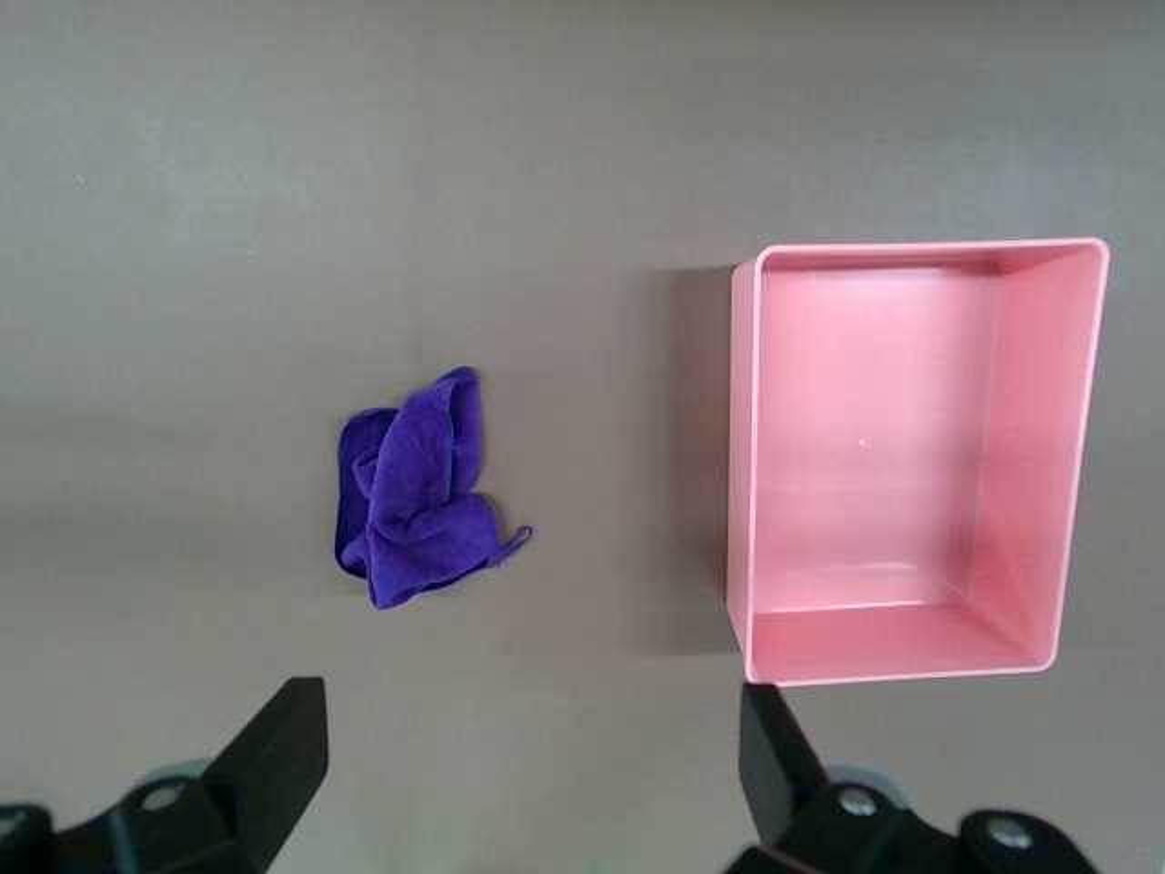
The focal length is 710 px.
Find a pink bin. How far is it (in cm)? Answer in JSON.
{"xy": [912, 381], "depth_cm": 58.2}
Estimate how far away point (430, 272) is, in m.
0.55
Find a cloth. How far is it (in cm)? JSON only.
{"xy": [414, 532], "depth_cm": 53.6}
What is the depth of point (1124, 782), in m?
0.68
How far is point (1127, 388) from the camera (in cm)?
59.3
